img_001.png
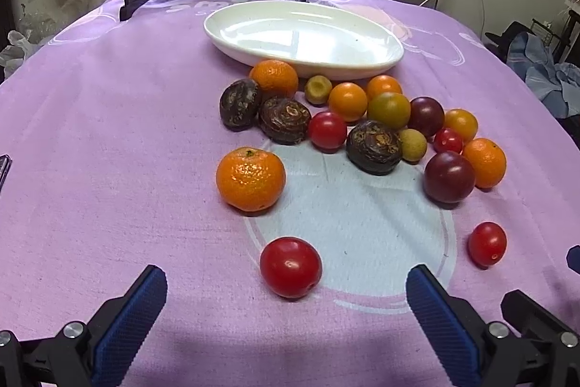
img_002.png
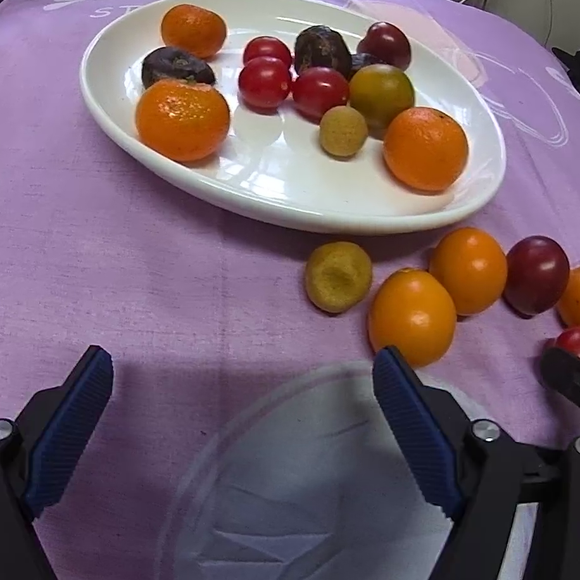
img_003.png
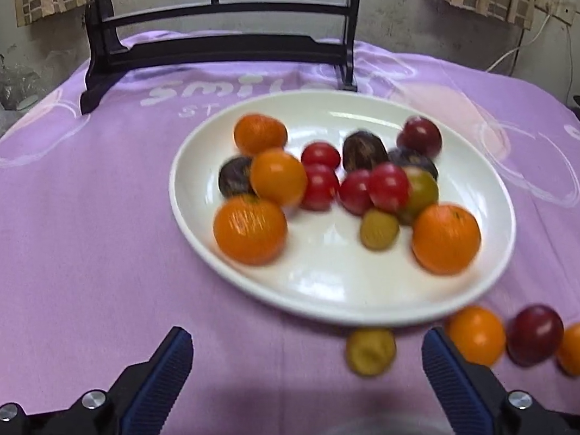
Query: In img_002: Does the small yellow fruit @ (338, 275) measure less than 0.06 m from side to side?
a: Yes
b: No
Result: a: Yes
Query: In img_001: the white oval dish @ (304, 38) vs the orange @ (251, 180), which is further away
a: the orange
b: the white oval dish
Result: b: the white oval dish
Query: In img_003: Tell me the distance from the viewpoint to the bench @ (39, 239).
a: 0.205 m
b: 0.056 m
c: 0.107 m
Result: a: 0.205 m
